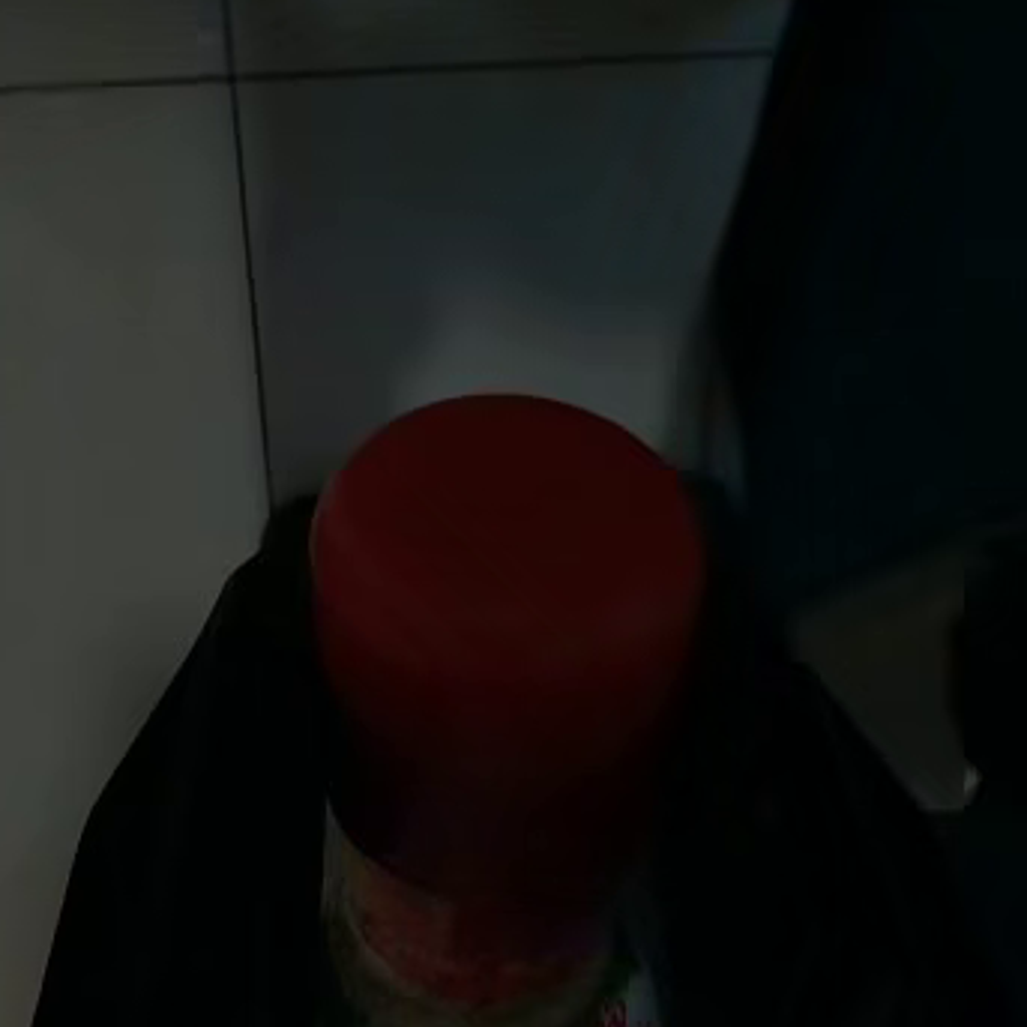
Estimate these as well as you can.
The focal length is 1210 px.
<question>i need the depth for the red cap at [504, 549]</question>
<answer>The camera is 2.9 inches from the red cap at [504, 549].</answer>
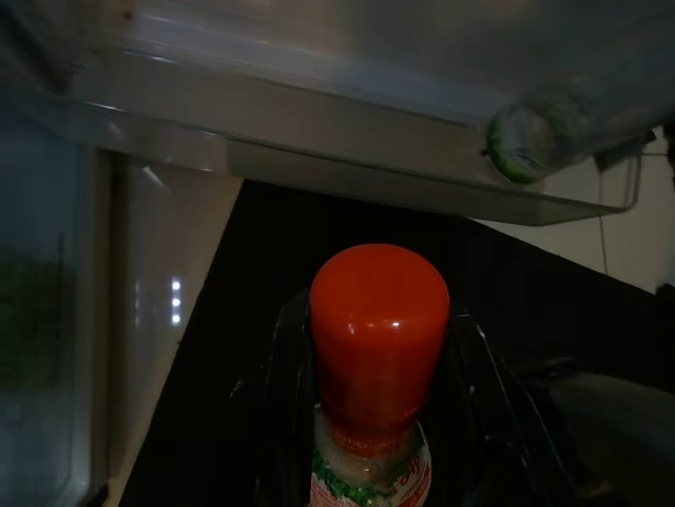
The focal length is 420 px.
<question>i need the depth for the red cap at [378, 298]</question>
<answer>The camera is 2.8 inches from the red cap at [378, 298].</answer>
